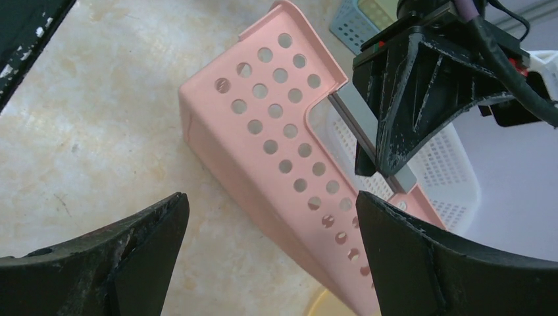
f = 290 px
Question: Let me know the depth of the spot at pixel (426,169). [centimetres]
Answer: 60.6 cm

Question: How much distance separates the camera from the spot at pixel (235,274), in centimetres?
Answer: 42.6 cm

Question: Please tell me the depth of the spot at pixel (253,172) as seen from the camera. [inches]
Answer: 6.2 in

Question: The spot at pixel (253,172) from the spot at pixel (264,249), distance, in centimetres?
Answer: 32.4 cm

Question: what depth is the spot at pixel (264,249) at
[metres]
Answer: 0.451 m

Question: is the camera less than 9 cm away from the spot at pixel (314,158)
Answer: no

